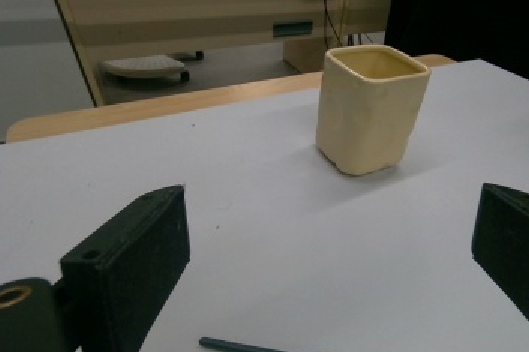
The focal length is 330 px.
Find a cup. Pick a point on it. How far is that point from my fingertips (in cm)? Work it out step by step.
Where the fingertips would meet: at (324, 201), depth ≈ 11.4 cm
Cup: at (375, 81), depth ≈ 27.0 cm
Ahead = object depth - fingertip depth = 27.0 - 11.4 = 15.6 cm
Right of the fingertips ≈ 5.6 cm
Down from the fingertips ≈ -8.9 cm
Total distance = √(ahead² + right² + down²) = √(15.6² + 5.6² + (-8.9)²) = 18.8 cm
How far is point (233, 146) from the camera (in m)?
0.373
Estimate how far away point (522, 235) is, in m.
0.078
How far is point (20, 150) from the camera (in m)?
0.343
